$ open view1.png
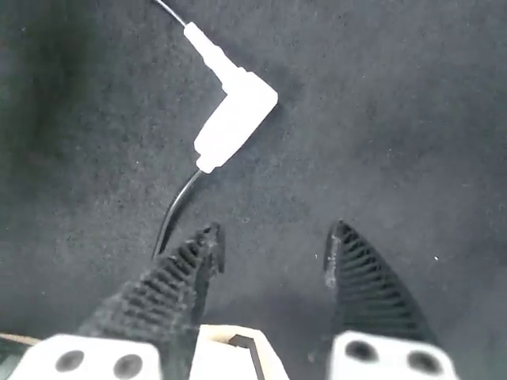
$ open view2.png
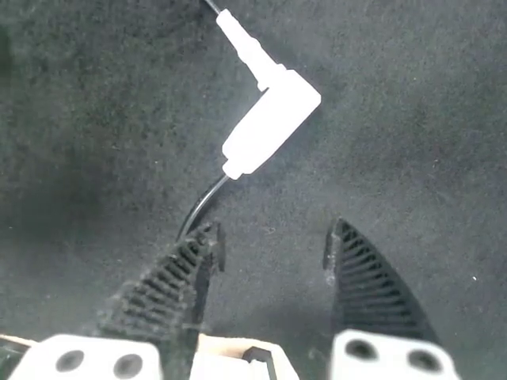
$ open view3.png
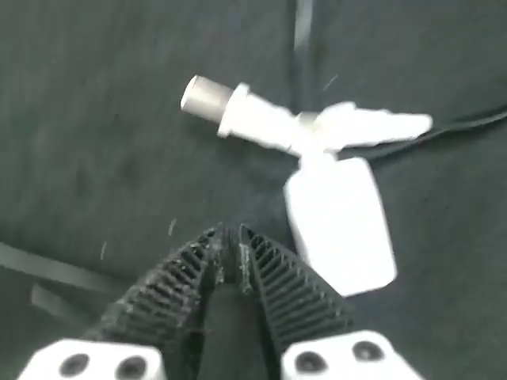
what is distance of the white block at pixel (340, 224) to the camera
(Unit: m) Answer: About 0.140 meters.
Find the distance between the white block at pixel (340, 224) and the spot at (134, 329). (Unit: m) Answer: About 0.085 meters.
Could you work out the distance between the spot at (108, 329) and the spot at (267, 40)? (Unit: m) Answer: About 0.118 meters.
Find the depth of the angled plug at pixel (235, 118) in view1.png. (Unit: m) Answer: About 0.179 meters.
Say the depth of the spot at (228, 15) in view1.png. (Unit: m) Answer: About 0.191 meters.
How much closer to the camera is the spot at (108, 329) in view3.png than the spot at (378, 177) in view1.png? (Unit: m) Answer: 0.130 meters.
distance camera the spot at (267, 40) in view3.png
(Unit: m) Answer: About 0.146 meters.
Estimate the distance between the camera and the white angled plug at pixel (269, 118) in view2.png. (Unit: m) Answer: About 0.159 meters.
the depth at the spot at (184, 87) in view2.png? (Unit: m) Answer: About 0.180 meters.
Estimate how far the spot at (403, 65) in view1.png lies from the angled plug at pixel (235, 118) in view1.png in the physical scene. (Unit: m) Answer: About 0.098 meters.
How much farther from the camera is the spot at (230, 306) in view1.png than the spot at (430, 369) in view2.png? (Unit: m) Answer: 0.166 meters.
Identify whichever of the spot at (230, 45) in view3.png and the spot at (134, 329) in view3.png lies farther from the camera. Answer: The spot at (230, 45) in view3.png.
